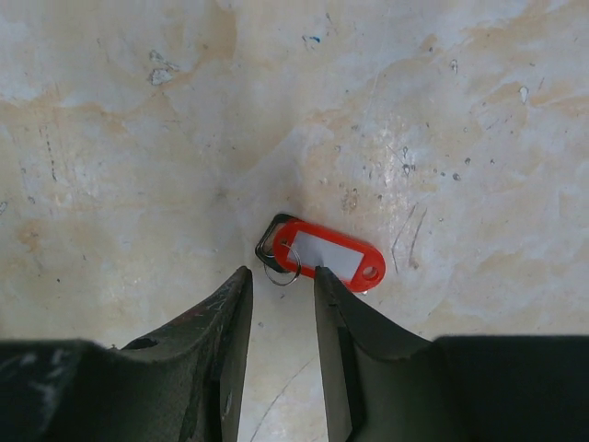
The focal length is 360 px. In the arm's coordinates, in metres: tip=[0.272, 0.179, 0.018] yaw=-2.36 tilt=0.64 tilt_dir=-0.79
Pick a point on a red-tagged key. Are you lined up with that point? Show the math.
Red-tagged key: at (356, 262)
Going straight down, the gripper lands at: (285, 268)
Offset right in the picture ~ 0.030 m
Offset up in the picture ~ 0.002 m
Picture right, in the arm's axes = (cos(yaw), sin(yaw)) = (cos(-2.36), sin(-2.36)) = (-0.710, -0.704)
Picture up, in the arm's axes = (-sin(yaw), cos(yaw)) = (0.704, -0.710)
Move = offset right * picture right + offset up * picture up = 0.030 * (-0.710, -0.704) + 0.002 * (0.704, -0.710) = (-0.020, -0.023) m
Target = tip + move = (0.272, 0.179) + (-0.020, -0.023) = (0.252, 0.156) m
Length of the move = sqrt((-0.020)**2 + (-0.023)**2) = 0.030 m
Lined up (within 0.02 m)? 0.030 >= 0.02, so no
